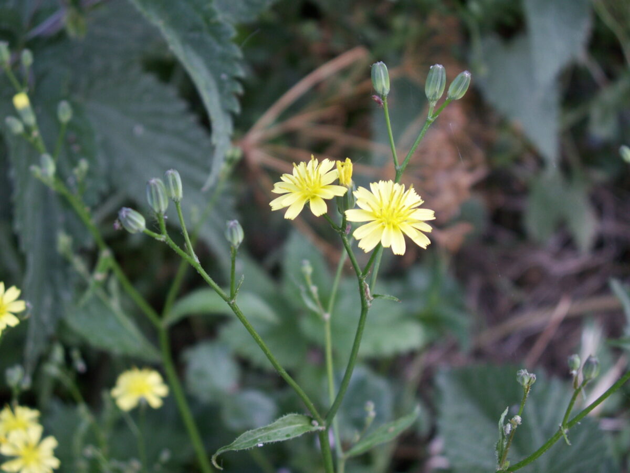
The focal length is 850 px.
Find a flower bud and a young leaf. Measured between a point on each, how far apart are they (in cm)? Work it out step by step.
Flower bud: at (435, 83), depth ≈ 16.9 cm
Young leaf: at (270, 434), depth ≈ 15.5 cm
Offset across the image ≈ 7.4 cm
Depth offset = 16.9 - 15.5 = 1.4 cm
Straight-line distance = sqrt(offset across the image^2 + depth offset^2) = sqrt(7.4^2 + 1.4^2) = 7.5 cm
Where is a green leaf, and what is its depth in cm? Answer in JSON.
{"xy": [220, 306], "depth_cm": 22.3}
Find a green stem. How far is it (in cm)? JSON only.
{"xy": [390, 132], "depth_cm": 16.0}
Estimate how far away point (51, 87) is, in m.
0.234
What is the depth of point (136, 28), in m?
0.250
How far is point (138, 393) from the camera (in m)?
0.221
